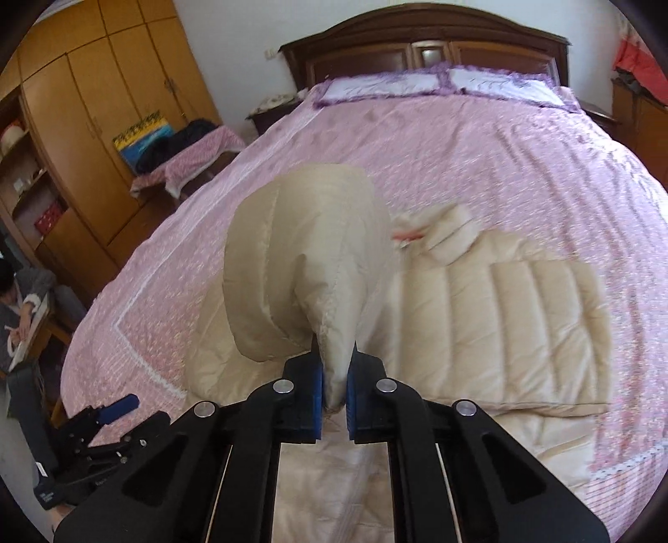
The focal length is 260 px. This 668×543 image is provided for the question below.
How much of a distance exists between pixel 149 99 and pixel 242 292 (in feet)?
7.18

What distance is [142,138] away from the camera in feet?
4.21

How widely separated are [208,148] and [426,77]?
138.0 centimetres

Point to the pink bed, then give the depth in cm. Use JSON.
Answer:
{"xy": [480, 138], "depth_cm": 52.4}

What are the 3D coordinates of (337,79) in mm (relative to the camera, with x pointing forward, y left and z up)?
(1319, -35, 1253)

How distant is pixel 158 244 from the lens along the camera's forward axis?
55.0 cm

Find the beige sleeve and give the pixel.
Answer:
(300,259)

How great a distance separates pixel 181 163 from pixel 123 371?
4.318ft

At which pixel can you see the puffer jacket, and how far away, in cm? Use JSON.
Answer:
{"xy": [493, 325], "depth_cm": 18.6}

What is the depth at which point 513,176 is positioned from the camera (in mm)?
382

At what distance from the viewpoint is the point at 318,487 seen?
0.15 meters

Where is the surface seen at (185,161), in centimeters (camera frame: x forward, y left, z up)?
(122.1, 85.9, 66.1)

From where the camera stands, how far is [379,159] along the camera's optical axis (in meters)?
0.54

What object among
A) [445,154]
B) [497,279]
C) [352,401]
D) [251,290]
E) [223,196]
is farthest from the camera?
[223,196]

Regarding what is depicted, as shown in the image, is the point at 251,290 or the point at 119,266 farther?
the point at 119,266

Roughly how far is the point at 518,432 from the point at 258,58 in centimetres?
236.9

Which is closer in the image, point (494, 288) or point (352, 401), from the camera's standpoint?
point (352, 401)

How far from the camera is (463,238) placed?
0.883ft

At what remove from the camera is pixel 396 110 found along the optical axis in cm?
80.2

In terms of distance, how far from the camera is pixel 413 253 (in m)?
0.30
